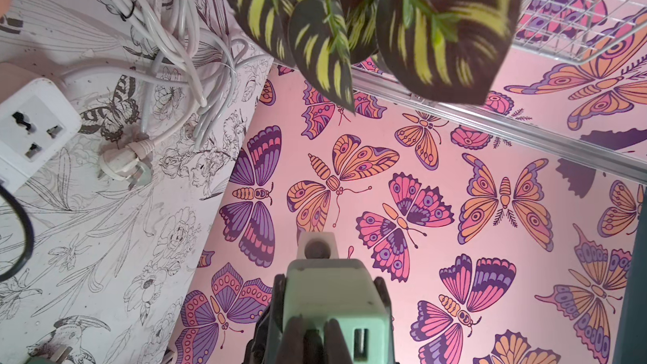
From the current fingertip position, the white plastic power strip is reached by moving 199 mm left, 37 mm up and 127 mm forward.
